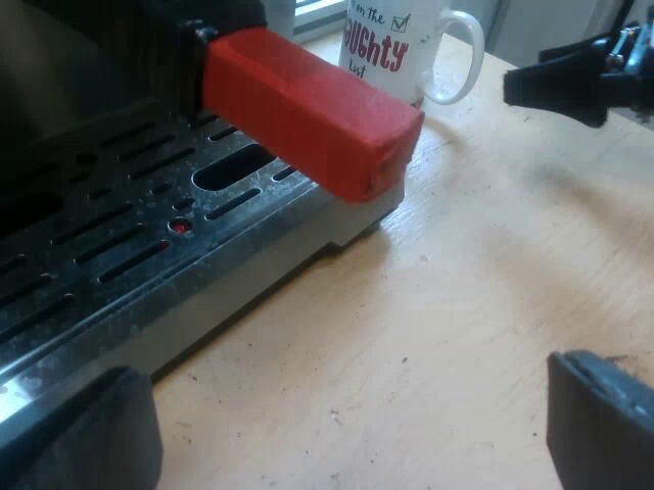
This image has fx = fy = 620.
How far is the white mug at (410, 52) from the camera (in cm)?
50.2
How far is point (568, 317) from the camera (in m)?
0.377
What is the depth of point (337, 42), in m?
0.598
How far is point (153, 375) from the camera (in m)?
0.297
